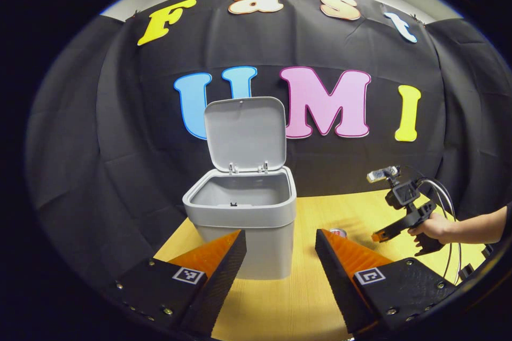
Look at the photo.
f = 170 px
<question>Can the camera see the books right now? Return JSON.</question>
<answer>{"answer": false}</answer>
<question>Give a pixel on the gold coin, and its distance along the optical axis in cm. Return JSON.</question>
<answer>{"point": null, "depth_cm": null}</answer>
